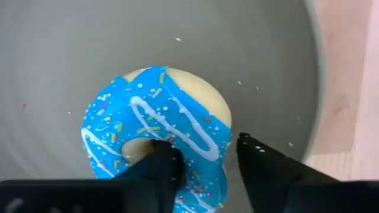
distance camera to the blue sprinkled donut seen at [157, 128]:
82 millimetres
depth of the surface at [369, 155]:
118 millimetres
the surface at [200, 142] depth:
83 millimetres
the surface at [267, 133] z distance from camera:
107 millimetres
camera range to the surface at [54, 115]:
116 millimetres
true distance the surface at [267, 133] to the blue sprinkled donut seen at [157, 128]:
62 millimetres
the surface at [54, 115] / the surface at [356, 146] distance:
187 millimetres
